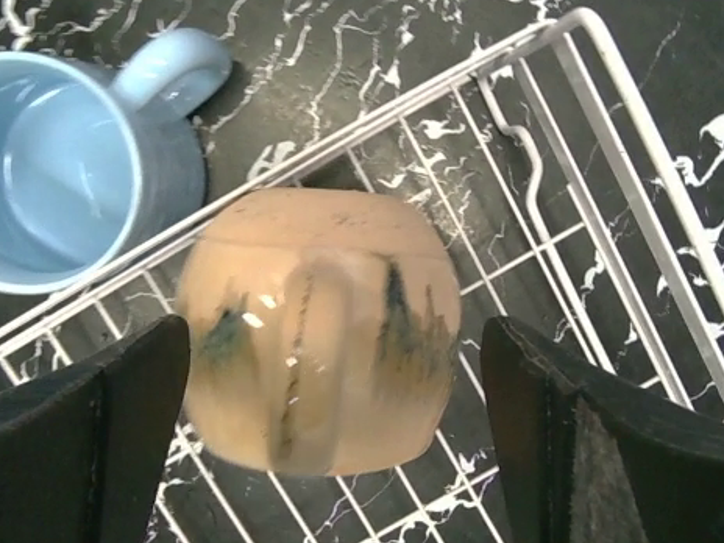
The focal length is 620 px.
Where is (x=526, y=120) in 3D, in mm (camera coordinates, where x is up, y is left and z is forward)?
(78, -85, 313)

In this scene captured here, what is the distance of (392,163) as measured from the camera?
0.31 metres

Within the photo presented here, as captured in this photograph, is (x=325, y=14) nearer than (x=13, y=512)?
No

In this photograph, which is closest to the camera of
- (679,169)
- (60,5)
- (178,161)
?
(178,161)

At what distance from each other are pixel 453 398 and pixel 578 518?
0.25m

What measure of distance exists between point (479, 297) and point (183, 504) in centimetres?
19.8

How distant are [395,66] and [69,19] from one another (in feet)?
0.53

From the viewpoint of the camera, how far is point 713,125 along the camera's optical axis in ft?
1.04

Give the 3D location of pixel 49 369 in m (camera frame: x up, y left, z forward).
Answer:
(-0.051, 0.165, 0.326)

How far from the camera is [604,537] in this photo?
0.08m

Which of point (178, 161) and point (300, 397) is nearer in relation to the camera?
point (300, 397)

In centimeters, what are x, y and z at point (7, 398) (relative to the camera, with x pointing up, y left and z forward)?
(-1.9, 5.3, 9.1)

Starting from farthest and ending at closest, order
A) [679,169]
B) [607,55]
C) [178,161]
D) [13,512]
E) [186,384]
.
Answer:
[679,169] → [178,161] → [607,55] → [186,384] → [13,512]

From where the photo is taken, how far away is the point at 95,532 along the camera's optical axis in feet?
0.31

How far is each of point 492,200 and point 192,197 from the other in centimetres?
15.1

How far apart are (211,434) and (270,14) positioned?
219mm

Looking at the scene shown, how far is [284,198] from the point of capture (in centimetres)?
18.6

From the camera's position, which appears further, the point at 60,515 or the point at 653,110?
the point at 653,110

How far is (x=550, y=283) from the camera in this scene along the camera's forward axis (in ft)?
1.07

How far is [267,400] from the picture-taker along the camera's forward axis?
15.2 cm

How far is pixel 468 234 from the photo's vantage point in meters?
0.32

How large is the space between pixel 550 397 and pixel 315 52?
0.25 meters

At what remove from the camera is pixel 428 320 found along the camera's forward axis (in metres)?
0.17
